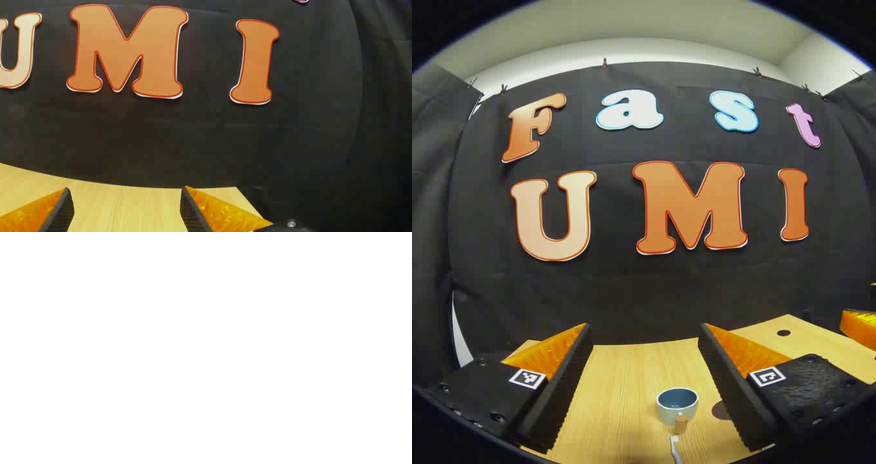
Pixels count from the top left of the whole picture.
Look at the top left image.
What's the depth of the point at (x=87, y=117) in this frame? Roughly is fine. 0.57 meters
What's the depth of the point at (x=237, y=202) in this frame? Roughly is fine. 0.66 meters
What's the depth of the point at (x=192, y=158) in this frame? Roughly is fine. 0.68 meters
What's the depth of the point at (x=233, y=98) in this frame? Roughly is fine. 0.66 meters
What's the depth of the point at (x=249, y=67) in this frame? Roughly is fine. 0.64 meters
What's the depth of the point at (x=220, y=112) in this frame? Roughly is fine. 0.66 meters
